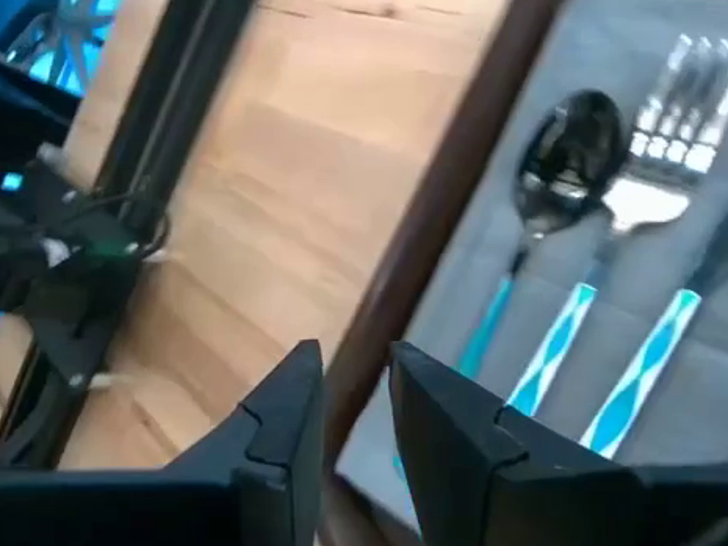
Input: If I slice the image with a vertical cut through the gripper, which piece, left or right, would not contain the spoon at x=575, y=152?
Output: left
Input: Want the fork at x=683, y=118 closer to the image centre? Push it from which side, left or right?
Output: right
